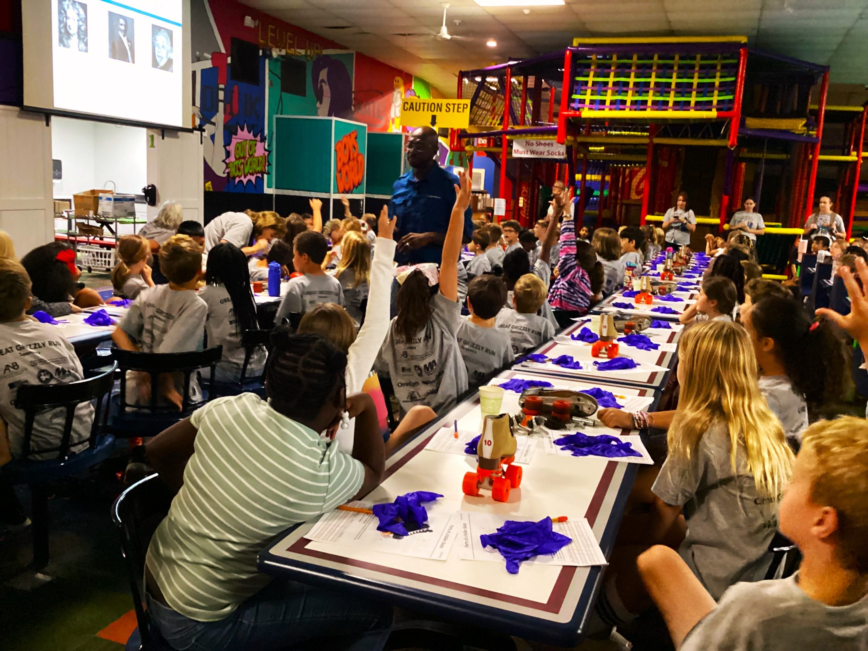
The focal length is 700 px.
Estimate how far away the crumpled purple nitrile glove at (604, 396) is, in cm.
283.6
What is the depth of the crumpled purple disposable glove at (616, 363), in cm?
347.9
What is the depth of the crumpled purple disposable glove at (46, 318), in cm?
366.4
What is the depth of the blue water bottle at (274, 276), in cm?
512.9
